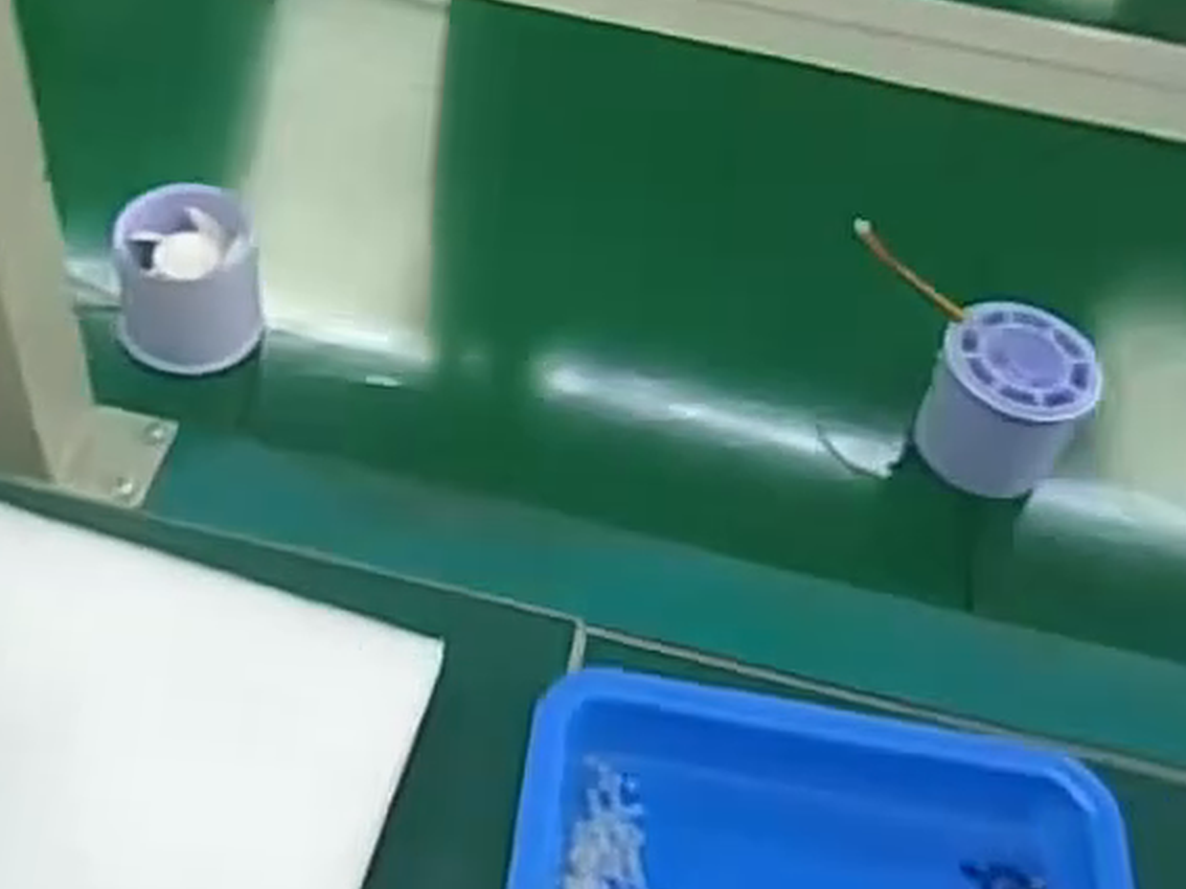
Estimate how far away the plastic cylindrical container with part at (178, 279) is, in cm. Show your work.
Endpoints: (187, 182), (187, 376)
True span ≈ 7.6 cm
Span in the image = 376 - 182 = 194 px
Focal length ≈ 1390 px
Distance = focal length * true span / span in the image = 1390 * 7.6 / 194 = 54.5 cm
